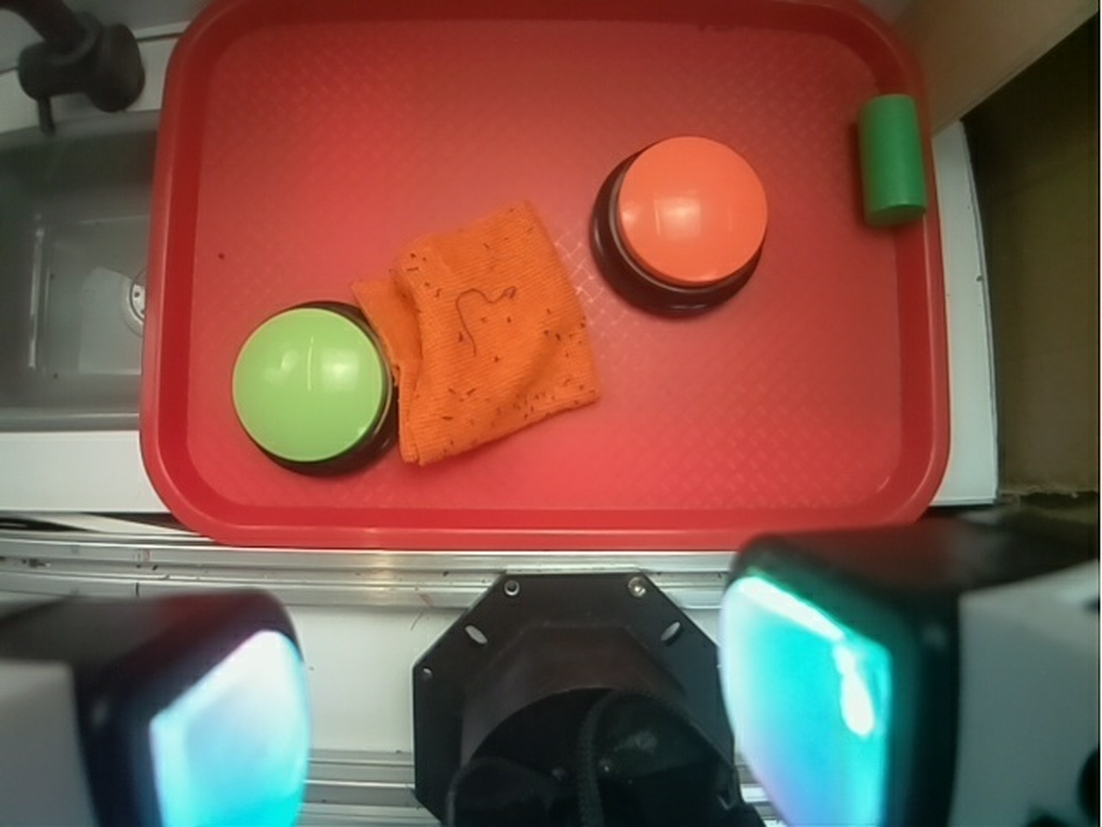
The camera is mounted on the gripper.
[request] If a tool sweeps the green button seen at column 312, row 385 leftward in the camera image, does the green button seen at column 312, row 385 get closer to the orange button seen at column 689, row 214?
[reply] no
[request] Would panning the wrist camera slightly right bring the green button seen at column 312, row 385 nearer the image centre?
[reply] no
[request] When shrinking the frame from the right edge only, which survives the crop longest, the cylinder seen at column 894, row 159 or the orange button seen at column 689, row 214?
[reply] the orange button
